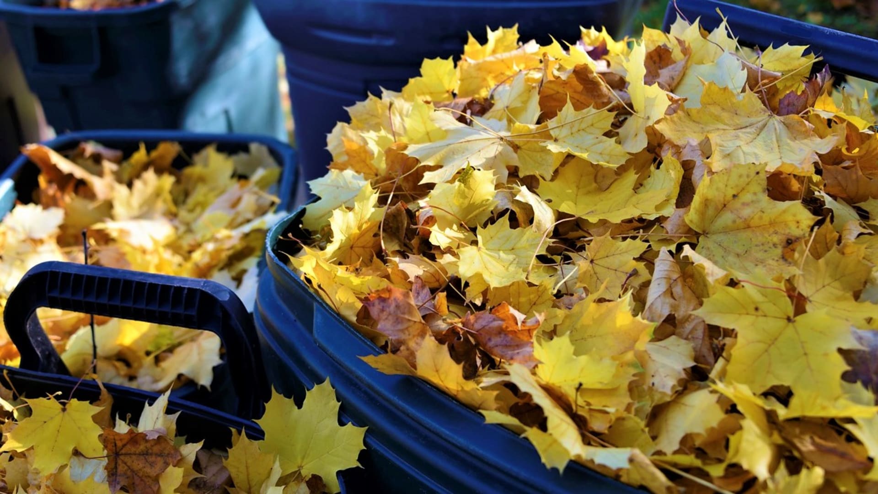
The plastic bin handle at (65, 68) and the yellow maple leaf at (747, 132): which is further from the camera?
The plastic bin handle
